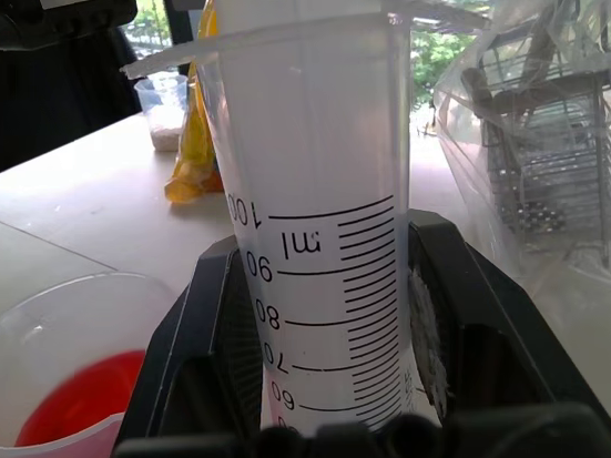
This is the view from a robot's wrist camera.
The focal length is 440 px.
Tell me if point (450,282) is nearer to the camera than 5cm. Answer in JSON.

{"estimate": false}

Quick sanity check: point (231,175) more than 3cm out from the camera? Answer in JSON.

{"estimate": true}

Need depth of point (220,292) from the camera. Report lengths in centimeters. Answer in JSON.

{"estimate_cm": 7.3}

Q: distance between point (450,282) and point (397,277) in centimeters? Answer in JSON.

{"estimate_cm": 1.5}

Which is nearer to us in this shot, point (311,282) or point (75,1)? Answer in JSON.

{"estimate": "point (311,282)"}

Kindly provide the distance between point (231,175) and point (311,282). Report lengths in centimeters. Answer in JSON.

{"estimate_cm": 2.3}

What's the depth of point (397,277) in this frame in centimeters? Answer in JSON.

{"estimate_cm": 8.2}

